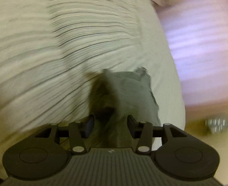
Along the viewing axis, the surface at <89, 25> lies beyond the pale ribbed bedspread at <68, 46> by 35 millimetres.
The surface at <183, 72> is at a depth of 1379 millimetres.
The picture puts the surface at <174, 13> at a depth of 1052 millimetres.
